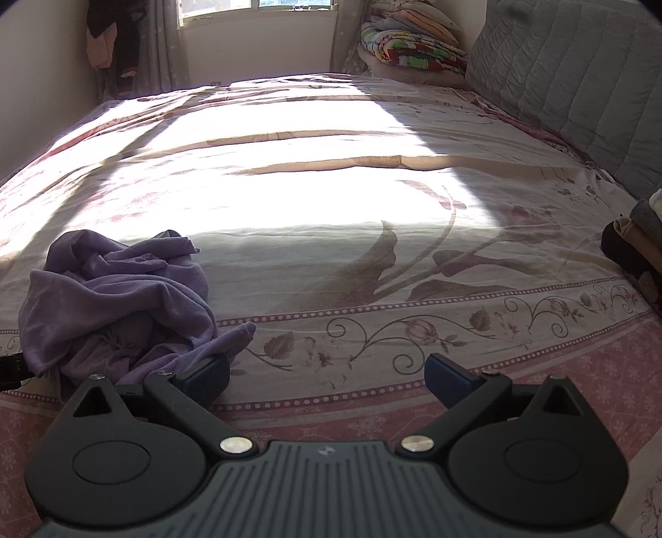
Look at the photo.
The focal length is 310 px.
The camera is separated from point (444, 345) by 207 mm.
In this image, the depth of point (70, 301) is roughly 144 mm.
The camera depth at point (427, 306) is 233 mm.
Of point (221, 43) and point (272, 285), the one in front from the camera's view is point (272, 285).
Looking through the camera, point (243, 270) is about 258 mm away.
A straight line from point (243, 270) to point (221, 43) would be 2481 mm long.
